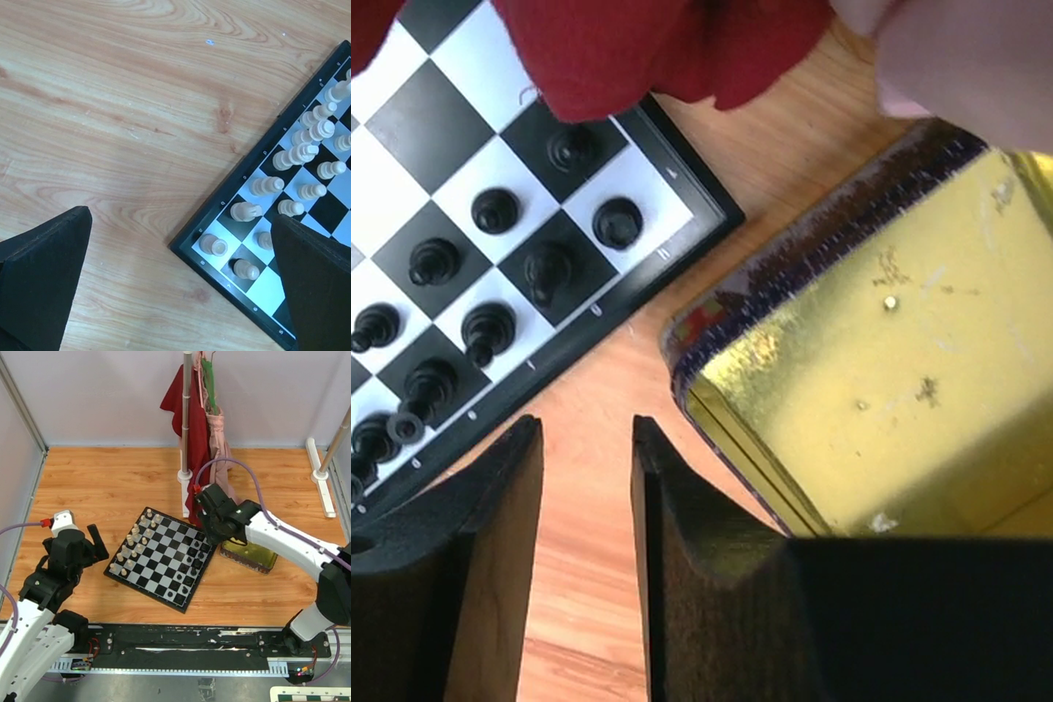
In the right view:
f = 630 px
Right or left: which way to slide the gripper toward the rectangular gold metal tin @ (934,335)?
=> The rectangular gold metal tin @ (934,335)? right.
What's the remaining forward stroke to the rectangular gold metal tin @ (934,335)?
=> I'd say 0.084 m.
